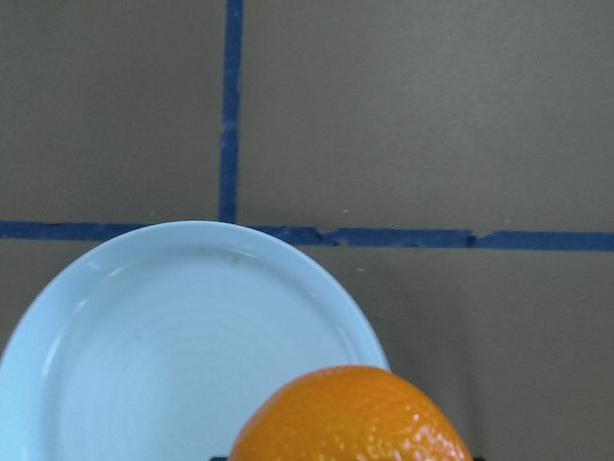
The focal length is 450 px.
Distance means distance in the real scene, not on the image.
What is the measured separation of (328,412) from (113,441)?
5.36 inches

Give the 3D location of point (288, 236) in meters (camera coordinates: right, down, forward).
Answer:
(-0.010, 0.003, 0.235)

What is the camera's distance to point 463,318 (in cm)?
22.4

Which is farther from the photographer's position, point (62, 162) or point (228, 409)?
point (62, 162)

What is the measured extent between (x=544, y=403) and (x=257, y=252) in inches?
6.15

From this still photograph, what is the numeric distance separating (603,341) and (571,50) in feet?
0.51

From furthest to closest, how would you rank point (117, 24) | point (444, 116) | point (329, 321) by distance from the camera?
point (117, 24)
point (444, 116)
point (329, 321)

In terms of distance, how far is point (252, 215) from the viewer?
238 mm

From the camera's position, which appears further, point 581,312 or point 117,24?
point 117,24

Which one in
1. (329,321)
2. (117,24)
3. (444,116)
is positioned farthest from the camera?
(117,24)

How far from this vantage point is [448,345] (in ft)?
0.73

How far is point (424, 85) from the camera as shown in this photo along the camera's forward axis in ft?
0.81

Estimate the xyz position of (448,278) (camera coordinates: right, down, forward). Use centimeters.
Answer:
(7.2, 2.4, 22.7)

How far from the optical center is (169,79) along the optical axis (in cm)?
25.4

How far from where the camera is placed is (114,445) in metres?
0.22

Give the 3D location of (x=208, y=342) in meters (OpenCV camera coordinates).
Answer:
(-0.049, 0.056, 0.224)

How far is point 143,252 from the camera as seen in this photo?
0.731 ft

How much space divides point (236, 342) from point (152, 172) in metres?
0.10

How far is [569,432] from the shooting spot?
0.696 feet

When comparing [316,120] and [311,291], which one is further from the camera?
[316,120]

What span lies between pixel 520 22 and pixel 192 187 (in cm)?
20.4

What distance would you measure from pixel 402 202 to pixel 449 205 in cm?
2.5

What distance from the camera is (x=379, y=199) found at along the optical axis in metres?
0.24
